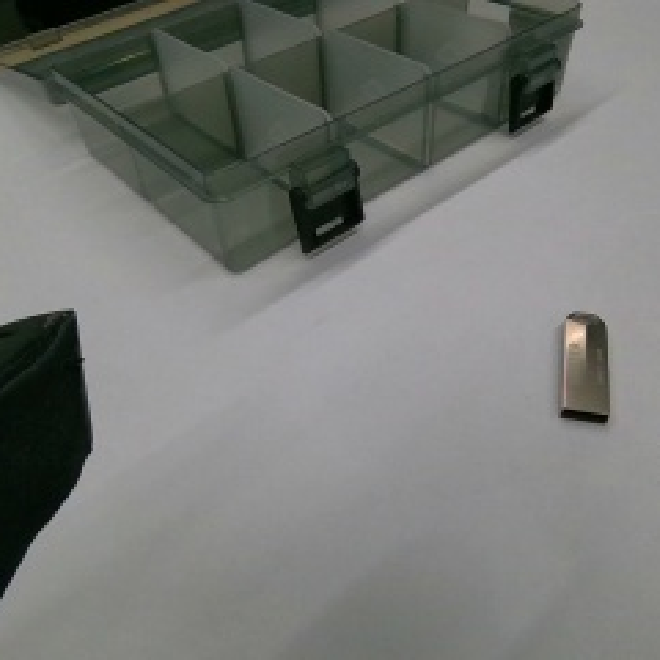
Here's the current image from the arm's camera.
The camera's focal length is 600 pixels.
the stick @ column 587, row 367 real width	1.2 cm
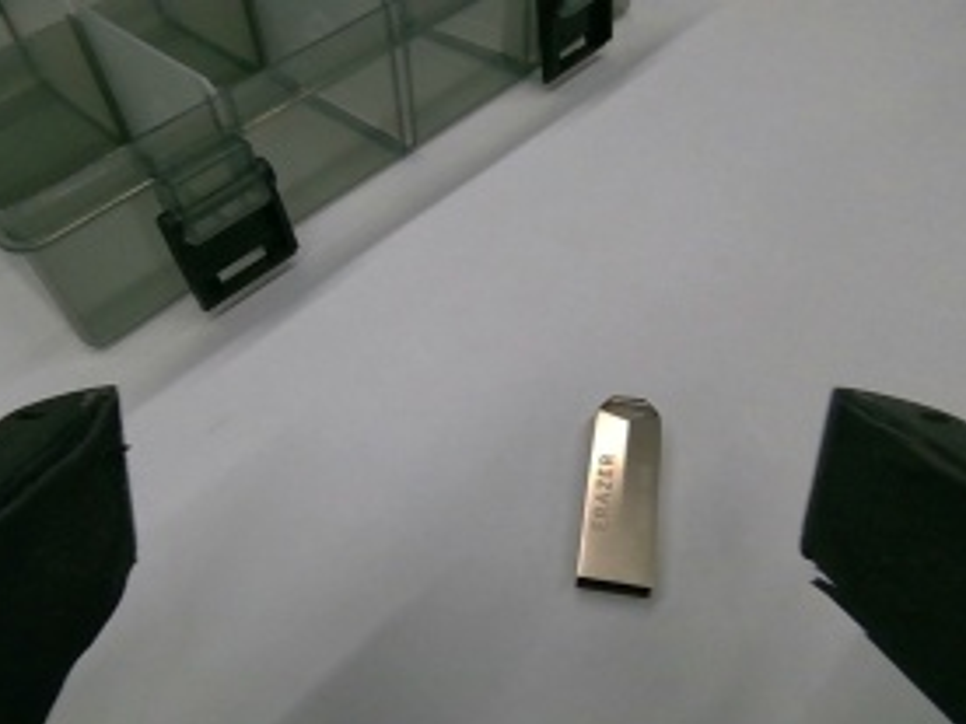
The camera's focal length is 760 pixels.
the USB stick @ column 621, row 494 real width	1.2 cm
